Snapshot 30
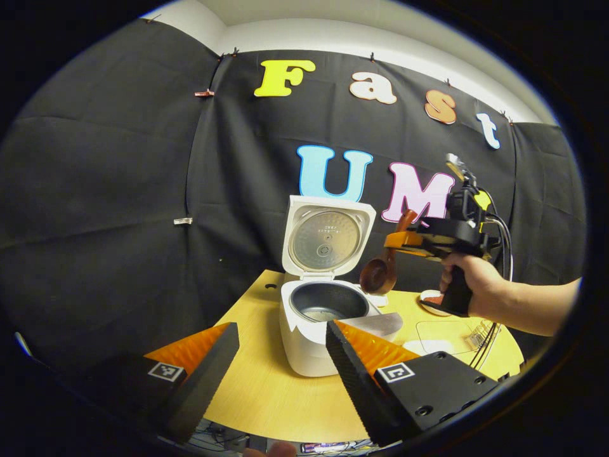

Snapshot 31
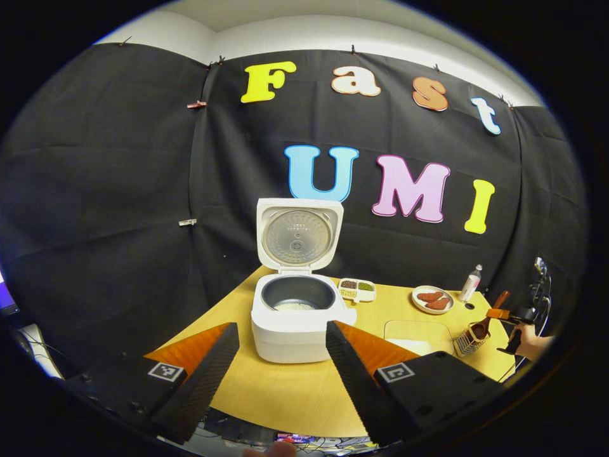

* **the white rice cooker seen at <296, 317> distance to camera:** 38.7 cm
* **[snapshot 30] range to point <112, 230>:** 46.2 cm
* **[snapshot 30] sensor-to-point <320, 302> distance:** 57.6 cm
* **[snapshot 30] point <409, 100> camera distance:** 72.0 cm
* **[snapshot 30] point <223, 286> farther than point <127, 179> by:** 47.3 cm
